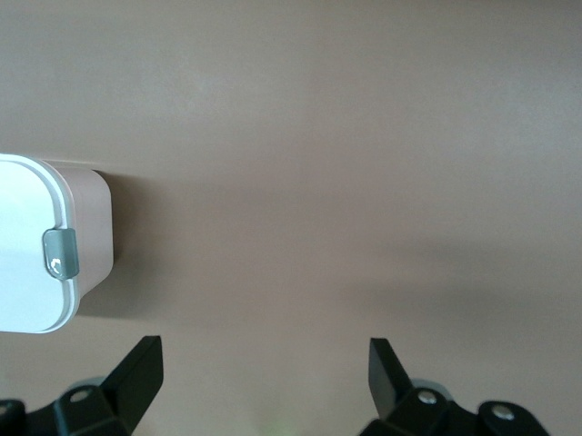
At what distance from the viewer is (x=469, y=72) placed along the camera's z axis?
0.510m

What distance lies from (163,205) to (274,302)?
0.246 m

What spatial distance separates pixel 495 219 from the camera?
1.800 feet

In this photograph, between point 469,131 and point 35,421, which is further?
point 469,131

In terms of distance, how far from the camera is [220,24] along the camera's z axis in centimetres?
51.9

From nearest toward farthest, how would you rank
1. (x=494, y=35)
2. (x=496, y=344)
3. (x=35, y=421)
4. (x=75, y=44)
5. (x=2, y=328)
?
(x=35, y=421)
(x=2, y=328)
(x=494, y=35)
(x=75, y=44)
(x=496, y=344)

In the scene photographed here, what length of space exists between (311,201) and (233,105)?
0.191m

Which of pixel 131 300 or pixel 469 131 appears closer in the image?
pixel 469 131

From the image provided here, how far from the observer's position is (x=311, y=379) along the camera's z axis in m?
0.624

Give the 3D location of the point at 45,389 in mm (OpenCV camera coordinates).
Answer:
(-472, 324, 665)

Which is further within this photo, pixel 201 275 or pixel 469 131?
pixel 201 275

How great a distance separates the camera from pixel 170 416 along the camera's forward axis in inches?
25.94

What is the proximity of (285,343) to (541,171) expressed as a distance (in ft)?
1.620

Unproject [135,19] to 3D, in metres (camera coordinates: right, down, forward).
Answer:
(-0.237, -0.302, 0.525)

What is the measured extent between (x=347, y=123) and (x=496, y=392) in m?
0.527

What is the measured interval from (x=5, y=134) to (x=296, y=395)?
0.663 m

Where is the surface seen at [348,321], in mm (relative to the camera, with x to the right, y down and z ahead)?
(94, 173, 598)

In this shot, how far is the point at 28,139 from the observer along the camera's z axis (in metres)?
0.571

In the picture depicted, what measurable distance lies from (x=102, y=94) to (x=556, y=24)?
0.678 meters

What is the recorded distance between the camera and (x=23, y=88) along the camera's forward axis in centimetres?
55.5

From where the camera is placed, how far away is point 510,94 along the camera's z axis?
0.512 m

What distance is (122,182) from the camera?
0.575 meters

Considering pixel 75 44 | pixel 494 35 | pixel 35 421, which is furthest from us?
pixel 75 44
